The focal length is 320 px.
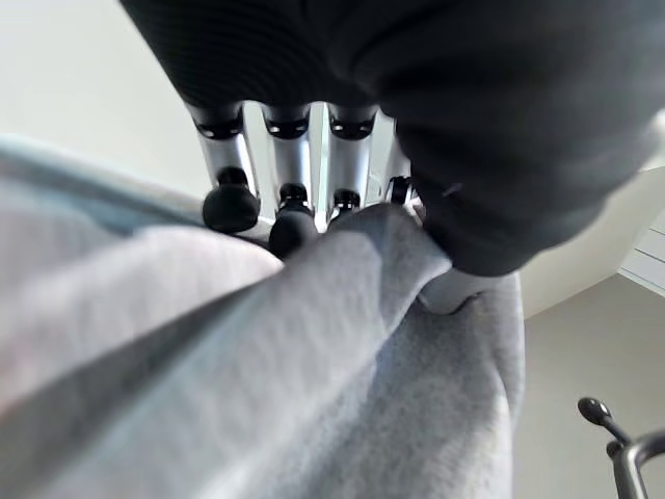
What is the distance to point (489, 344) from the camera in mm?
84

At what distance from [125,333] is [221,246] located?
1.08 inches

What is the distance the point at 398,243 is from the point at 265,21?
0.05 meters

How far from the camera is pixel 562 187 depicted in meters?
0.06

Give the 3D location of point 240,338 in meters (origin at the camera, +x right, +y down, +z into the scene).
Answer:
(-0.020, 0.014, 0.065)

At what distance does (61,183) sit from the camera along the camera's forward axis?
80 mm

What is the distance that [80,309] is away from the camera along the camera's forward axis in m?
0.07

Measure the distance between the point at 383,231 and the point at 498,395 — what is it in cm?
4.8

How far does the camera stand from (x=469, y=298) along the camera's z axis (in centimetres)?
9.1

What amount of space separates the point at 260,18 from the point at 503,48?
44 millimetres

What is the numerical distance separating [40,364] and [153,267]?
2.7 cm

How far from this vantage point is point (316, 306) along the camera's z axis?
2.87 inches

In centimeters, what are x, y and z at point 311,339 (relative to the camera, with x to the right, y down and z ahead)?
(-0.6, 1.5, 7.0)

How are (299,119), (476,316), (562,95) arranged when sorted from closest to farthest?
(562,95), (476,316), (299,119)

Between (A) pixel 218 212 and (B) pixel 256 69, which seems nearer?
(B) pixel 256 69

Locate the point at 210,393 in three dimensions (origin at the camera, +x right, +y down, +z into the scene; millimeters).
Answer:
(-24, 23, 59)

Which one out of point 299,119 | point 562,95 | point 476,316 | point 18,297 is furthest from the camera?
point 299,119

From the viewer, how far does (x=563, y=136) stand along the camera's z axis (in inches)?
1.94

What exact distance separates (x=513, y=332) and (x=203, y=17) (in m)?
0.10

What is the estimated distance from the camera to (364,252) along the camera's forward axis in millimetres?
82

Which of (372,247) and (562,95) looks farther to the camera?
(372,247)

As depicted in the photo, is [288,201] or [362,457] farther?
[288,201]

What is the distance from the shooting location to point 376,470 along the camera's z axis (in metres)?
0.07
